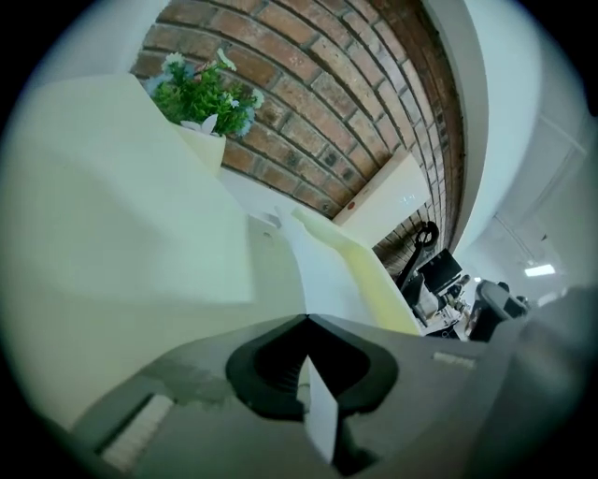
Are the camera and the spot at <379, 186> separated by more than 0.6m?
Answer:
no
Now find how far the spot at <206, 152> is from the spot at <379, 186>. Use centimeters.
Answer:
41.3cm
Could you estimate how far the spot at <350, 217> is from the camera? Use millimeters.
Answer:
423mm
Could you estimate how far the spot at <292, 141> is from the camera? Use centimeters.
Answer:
27.7cm
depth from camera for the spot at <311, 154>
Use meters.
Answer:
0.312m
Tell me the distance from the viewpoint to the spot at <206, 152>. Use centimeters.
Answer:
16.2cm
